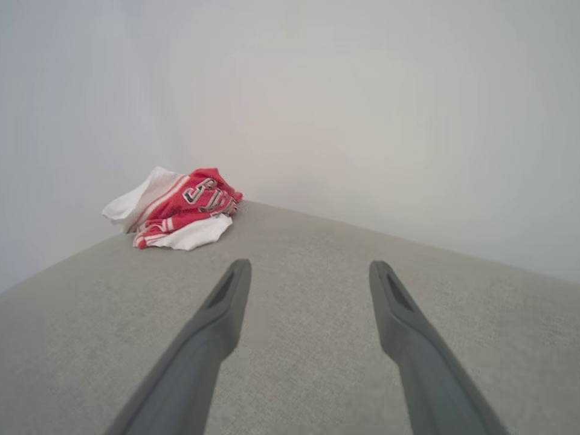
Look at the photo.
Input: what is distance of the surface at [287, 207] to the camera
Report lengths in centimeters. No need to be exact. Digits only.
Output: 74
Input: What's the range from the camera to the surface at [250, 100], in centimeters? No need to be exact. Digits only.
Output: 68
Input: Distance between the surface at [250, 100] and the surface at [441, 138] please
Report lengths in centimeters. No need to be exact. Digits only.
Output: 41
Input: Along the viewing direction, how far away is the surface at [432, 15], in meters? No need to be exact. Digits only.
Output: 0.42
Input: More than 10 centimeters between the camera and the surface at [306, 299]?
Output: Yes
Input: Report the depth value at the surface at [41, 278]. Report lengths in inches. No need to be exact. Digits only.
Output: 18
